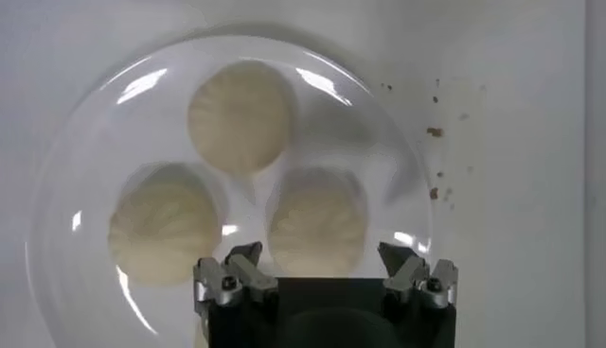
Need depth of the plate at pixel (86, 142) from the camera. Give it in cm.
23.6 centimetres.
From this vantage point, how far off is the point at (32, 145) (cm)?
25.1 centimetres.
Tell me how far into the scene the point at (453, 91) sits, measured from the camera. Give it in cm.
28.4 centimetres.
